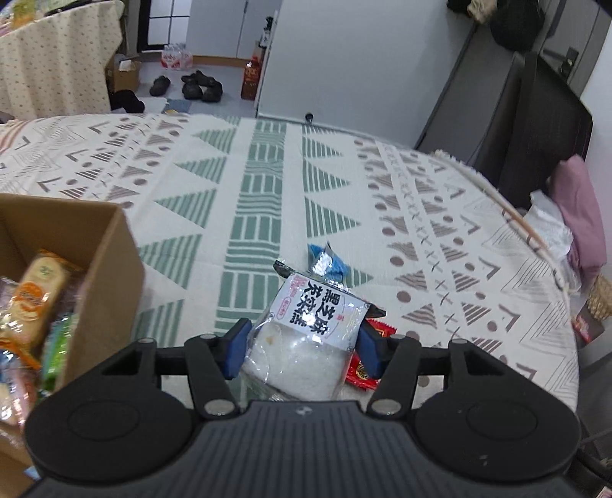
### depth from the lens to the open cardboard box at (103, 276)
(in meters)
0.132 m or so.

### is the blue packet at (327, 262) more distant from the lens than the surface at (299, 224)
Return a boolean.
false

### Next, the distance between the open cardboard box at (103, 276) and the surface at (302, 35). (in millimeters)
My estimate is 1364 mm.

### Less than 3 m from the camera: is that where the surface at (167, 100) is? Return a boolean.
true

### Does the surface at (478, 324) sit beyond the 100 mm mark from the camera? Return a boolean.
true

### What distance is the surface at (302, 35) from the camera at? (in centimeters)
Its depth is about 102.6 cm.

